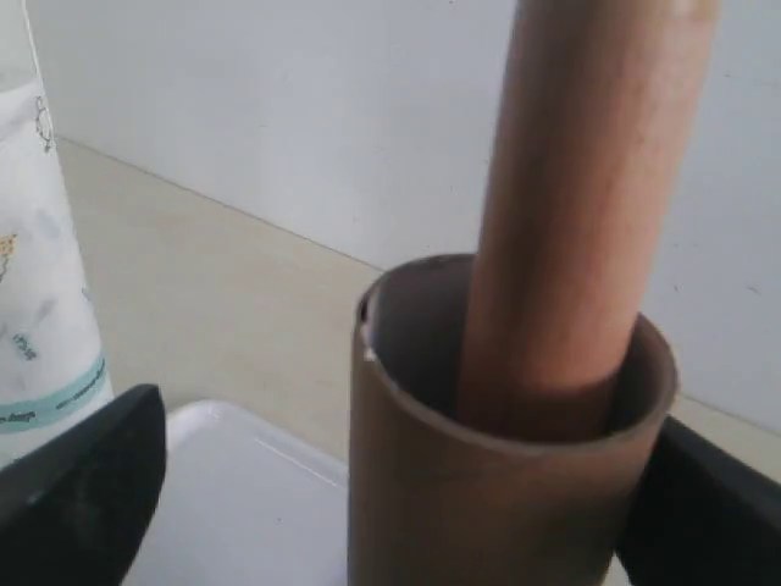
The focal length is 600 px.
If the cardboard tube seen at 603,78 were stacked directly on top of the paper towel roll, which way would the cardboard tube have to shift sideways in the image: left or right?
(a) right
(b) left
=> b
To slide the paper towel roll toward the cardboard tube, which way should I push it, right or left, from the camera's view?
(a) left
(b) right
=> b
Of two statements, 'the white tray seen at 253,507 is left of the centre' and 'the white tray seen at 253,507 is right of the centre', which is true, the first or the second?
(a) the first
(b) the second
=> a
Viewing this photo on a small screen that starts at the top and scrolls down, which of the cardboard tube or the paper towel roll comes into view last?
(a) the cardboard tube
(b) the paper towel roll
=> b
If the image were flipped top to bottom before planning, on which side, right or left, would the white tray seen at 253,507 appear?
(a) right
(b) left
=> b
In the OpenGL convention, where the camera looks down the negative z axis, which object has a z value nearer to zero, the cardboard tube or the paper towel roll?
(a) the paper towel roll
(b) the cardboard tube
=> b
